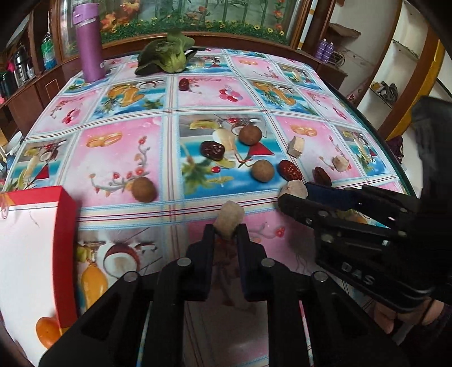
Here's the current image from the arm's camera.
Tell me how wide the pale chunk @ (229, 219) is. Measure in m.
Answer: 0.015 metres
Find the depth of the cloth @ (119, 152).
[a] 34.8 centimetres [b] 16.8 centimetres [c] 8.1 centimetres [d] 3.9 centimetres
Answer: b
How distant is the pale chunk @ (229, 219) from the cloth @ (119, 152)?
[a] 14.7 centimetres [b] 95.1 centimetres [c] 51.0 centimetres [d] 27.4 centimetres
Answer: a
